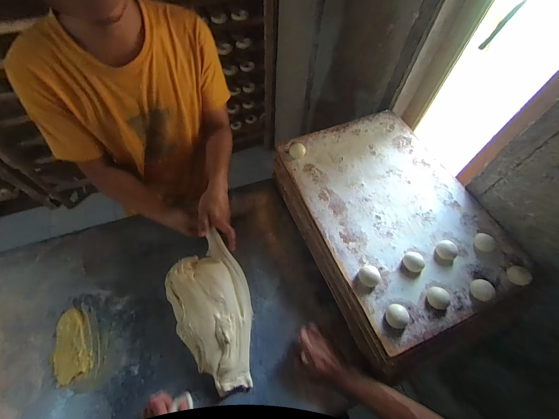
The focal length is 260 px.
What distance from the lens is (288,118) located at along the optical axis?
6.318 feet

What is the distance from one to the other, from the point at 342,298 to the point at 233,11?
1392 mm

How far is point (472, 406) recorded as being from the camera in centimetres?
111.2

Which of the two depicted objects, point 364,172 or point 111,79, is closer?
point 111,79

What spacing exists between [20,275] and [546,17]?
4.664ft

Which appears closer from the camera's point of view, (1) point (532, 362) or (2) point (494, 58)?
(2) point (494, 58)

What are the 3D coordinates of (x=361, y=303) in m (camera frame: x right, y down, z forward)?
(0.176, 0.202, 0.562)

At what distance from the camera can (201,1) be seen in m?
1.197

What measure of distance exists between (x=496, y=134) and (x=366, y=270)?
508 millimetres

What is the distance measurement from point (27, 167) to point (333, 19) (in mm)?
1774

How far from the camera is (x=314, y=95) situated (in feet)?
4.161

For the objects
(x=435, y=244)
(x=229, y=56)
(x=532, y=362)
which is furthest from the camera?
(x=229, y=56)

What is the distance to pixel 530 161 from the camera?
1.870 ft

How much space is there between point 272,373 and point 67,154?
71.3cm

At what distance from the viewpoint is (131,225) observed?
74.2 cm

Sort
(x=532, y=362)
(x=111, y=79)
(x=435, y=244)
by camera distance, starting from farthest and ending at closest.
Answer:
1. (x=532, y=362)
2. (x=435, y=244)
3. (x=111, y=79)

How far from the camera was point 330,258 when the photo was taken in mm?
628

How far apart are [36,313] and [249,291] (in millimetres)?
517

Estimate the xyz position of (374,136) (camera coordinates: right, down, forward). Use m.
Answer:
(0.290, -0.224, 0.801)

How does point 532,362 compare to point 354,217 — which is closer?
point 354,217

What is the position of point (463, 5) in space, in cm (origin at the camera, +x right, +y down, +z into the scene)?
(44.0, -48.8, 62.5)

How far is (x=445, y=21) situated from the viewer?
655 mm

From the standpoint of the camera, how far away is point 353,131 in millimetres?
807
